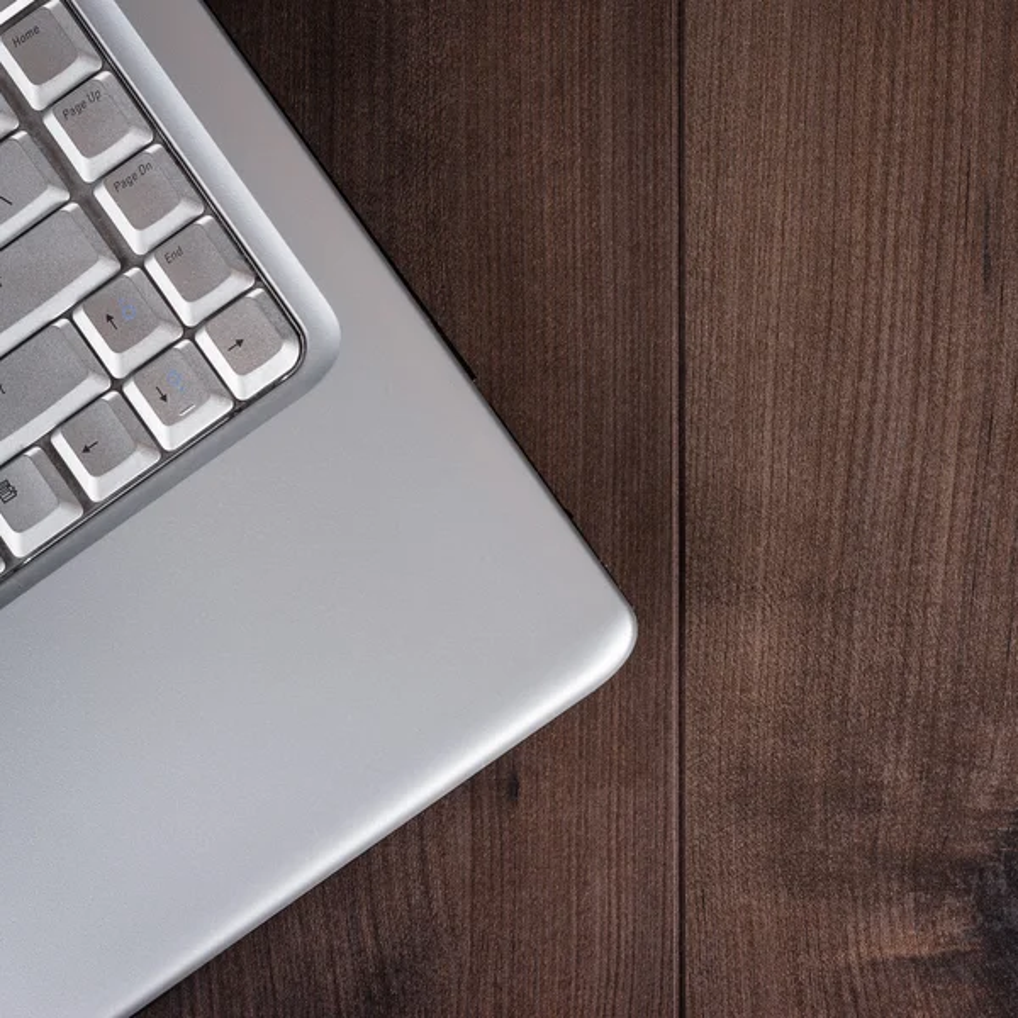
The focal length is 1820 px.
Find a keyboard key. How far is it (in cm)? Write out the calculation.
Pixel: (99, 126)
Endpoints: (83, 178), (112, 77)
Size in the image = √((112 - 83)² + (178 - 77)²) = 105 px
Actual size ≈ 2.2 cm
Distance = focal length · actual size / size in the image = 1820 · 2.2 / 105 = 38.1 cm
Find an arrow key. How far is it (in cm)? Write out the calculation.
Pixel: (106, 447)
Endpoints: (104, 397), (107, 497)
Size in the image = √((107 - 104)² + (497 - 397)²) = 100 px
Actual size ≈ 2.1 cm
Distance = focal length · actual size / size in the image = 1820 · 2.1 / 100 = 38.2 cm
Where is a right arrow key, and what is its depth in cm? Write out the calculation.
Pixel: (250, 345)
Endpoints: (248, 294), (253, 396)
Size in the image = √((253 - 248)² + (396 - 294)²) = 102 px
Actual size ≈ 2.1 cm
Distance = focal length · actual size / size in the image = 1820 · 2.1 / 102 = 37.5 cm
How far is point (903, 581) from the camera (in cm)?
45.1
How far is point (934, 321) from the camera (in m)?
0.45
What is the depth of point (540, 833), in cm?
45.6
